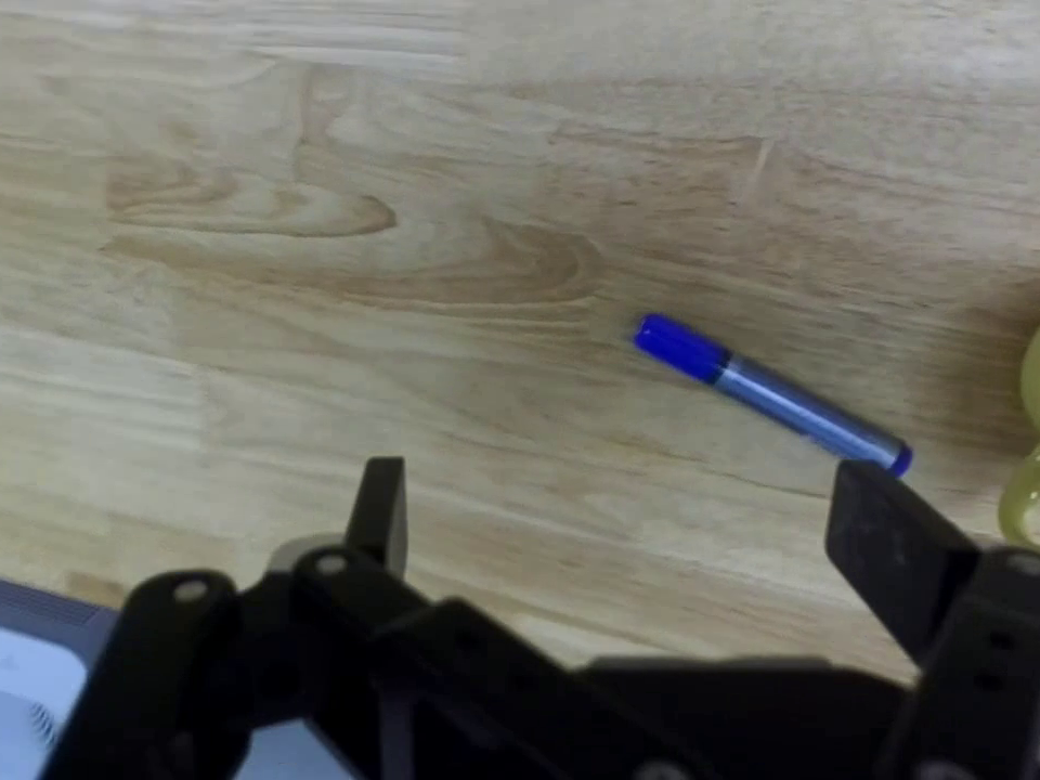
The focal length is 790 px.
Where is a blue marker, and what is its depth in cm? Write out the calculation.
Location: (774, 395)
Edges: (639, 324), (908, 468)
Size in the image = sqrt((908 - 639)^2 + (468 - 324)^2) = 305 px
Physical size: about 12.8 cm
Depth = focal length * physical size / size in the image = 790 * 12.8 / 305 = 33.2 cm
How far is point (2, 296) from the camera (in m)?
0.421
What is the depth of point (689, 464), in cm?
37.4
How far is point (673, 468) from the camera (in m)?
0.376
